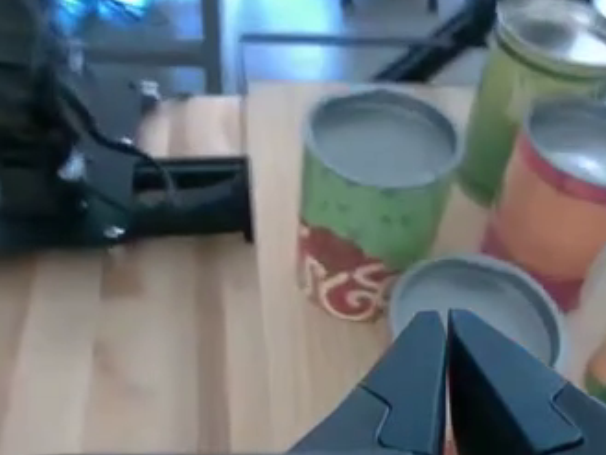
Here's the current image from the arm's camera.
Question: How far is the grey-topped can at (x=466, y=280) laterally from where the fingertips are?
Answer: Estimate: 1.8 centimeters right.

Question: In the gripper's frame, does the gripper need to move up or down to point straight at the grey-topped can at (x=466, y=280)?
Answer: It's down in the gripper's frame.

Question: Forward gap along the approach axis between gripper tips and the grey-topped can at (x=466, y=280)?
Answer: Around 10.1 centimeters forward.

